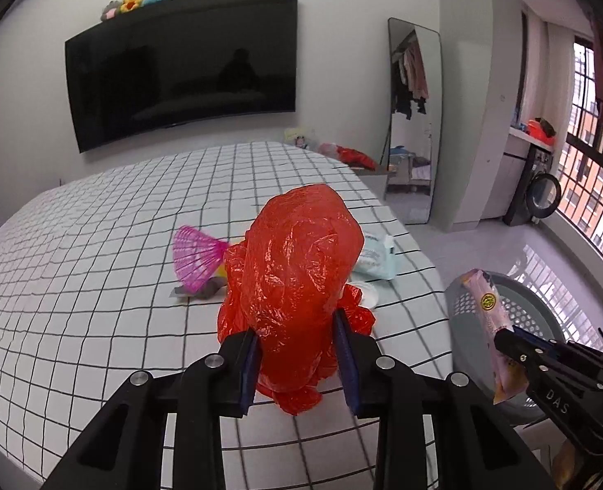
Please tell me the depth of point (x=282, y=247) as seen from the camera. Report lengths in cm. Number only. 10.6
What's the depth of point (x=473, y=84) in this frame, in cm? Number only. 106.2
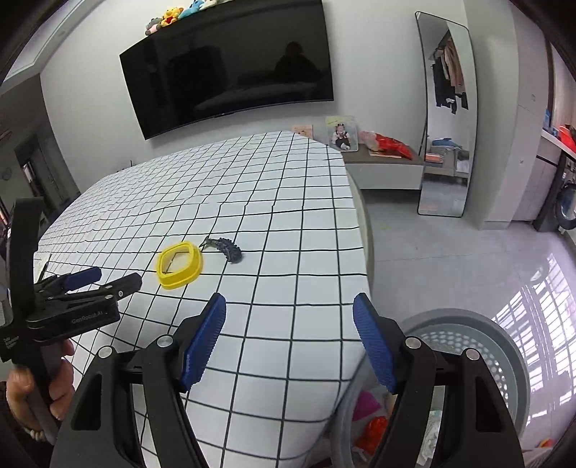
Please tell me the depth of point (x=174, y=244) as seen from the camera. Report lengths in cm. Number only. 28.8
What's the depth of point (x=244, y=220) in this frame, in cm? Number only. 33.3
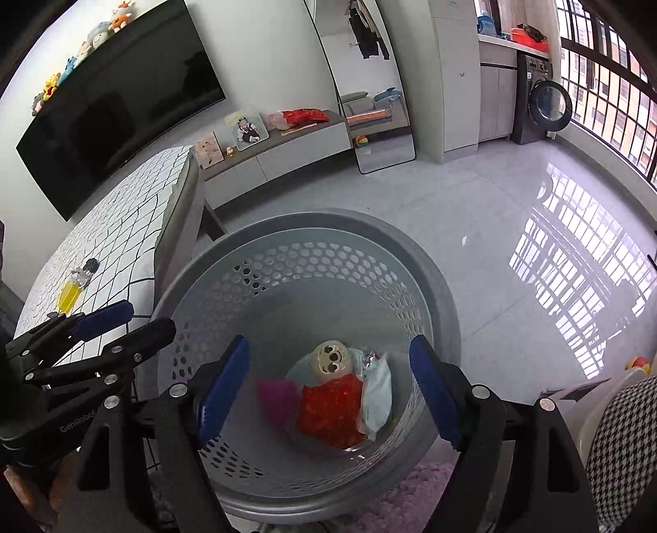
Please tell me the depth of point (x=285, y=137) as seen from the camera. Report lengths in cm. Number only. 121.0
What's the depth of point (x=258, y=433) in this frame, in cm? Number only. 28.2
